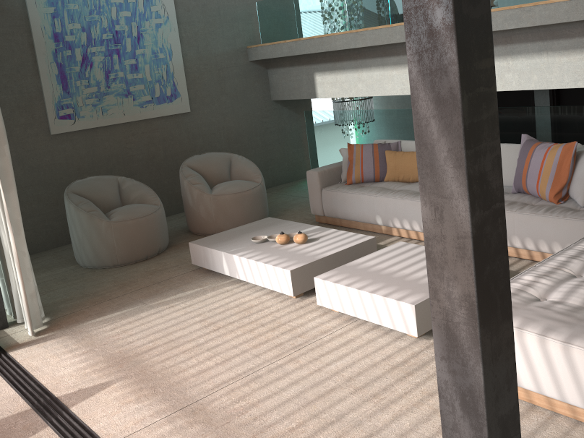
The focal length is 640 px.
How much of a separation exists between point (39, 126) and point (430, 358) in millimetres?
5101

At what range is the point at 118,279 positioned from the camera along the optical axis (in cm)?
581

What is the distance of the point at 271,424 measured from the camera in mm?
3235

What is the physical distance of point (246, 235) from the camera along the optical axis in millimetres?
5734

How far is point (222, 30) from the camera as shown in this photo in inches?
321

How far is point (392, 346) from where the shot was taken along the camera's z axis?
384cm

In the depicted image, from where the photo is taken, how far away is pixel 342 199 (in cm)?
632

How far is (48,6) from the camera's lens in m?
6.77

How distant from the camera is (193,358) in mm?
4071

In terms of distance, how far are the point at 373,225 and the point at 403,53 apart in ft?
6.58

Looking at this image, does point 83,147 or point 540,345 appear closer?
point 540,345

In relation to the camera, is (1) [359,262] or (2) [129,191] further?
(2) [129,191]

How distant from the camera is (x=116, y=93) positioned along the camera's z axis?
24.2 feet

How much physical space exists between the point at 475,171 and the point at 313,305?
137 inches

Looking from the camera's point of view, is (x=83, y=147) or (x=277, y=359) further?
(x=83, y=147)

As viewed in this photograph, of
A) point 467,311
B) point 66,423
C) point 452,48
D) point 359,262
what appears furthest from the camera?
point 359,262

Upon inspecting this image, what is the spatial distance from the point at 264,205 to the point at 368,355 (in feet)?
11.3

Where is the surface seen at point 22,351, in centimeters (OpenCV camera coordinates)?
(-183, 89, 453)

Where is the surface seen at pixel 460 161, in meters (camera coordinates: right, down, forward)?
(0.33, -0.11, 1.21)

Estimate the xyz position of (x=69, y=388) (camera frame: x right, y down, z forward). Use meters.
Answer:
(-1.30, 0.98, 3.91)

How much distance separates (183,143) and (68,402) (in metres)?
4.71

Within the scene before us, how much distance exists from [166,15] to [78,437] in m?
5.54

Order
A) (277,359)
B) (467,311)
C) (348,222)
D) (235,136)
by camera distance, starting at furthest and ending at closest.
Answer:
(235,136) → (348,222) → (277,359) → (467,311)
